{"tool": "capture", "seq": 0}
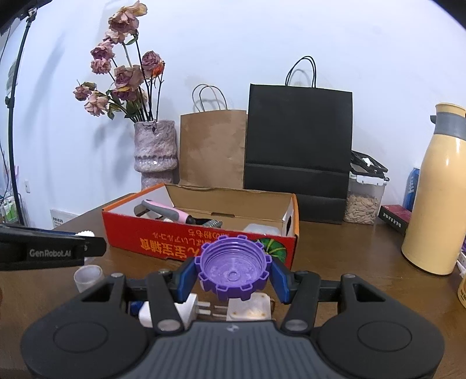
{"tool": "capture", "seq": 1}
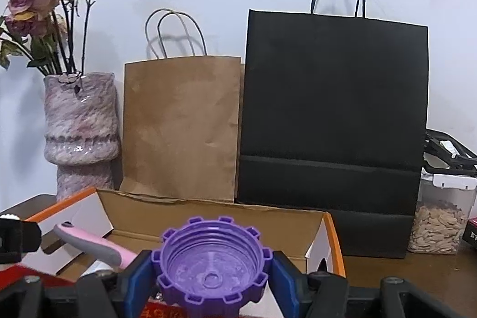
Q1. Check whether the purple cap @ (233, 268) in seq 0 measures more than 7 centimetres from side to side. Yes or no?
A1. No

